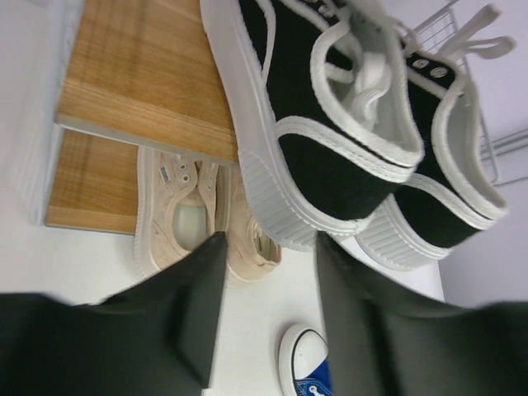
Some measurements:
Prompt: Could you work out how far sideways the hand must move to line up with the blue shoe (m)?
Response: 0.046 m right.

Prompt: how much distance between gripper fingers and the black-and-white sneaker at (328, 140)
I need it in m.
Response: ~0.052 m.

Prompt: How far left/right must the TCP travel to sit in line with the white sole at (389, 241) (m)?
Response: 0.078 m right.

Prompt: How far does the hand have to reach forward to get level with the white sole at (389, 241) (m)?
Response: ~0.033 m.

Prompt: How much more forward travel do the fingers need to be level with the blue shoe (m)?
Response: ~0.029 m.

